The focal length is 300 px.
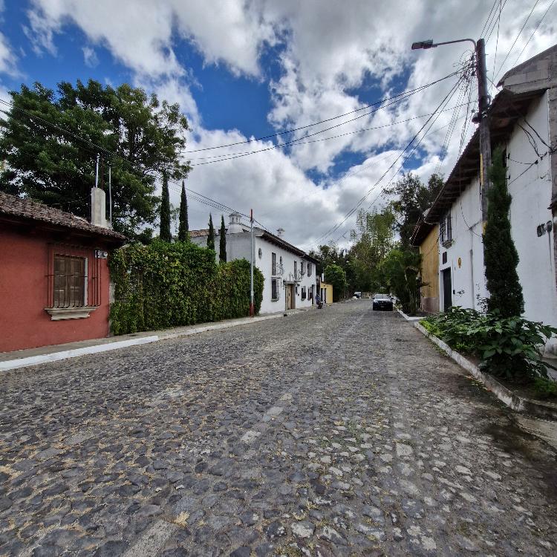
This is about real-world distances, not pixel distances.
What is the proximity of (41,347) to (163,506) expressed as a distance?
26.9 feet

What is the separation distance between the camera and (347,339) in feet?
31.9

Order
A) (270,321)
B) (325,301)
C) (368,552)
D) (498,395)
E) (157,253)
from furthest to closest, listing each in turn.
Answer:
(325,301) → (270,321) → (157,253) → (498,395) → (368,552)

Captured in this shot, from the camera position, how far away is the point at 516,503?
2.04 metres

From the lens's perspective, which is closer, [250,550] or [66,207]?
[250,550]

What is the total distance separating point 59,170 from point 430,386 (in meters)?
20.9

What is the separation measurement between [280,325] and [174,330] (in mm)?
5057

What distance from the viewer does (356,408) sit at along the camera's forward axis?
12.2ft

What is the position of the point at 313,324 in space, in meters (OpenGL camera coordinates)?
(1.72, -2.22, -14.85)

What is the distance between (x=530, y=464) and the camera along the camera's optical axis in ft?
8.35

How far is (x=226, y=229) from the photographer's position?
2677 cm

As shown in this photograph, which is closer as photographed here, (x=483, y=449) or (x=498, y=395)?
(x=483, y=449)

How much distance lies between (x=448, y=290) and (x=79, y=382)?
15.8 metres

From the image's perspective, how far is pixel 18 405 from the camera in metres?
4.00

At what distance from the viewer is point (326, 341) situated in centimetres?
910

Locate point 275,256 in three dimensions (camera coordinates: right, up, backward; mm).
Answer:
(-234, 1968, -27391)

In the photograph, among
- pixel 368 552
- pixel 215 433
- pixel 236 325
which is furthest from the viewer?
pixel 236 325

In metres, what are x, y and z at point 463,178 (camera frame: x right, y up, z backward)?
(6.51, 3.52, -10.76)

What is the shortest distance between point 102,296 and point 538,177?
39.3ft

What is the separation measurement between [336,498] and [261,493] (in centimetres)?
51

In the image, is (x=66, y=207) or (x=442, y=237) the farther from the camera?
(x=66, y=207)

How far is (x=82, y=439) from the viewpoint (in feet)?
9.71

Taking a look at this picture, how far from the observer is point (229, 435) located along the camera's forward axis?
118 inches
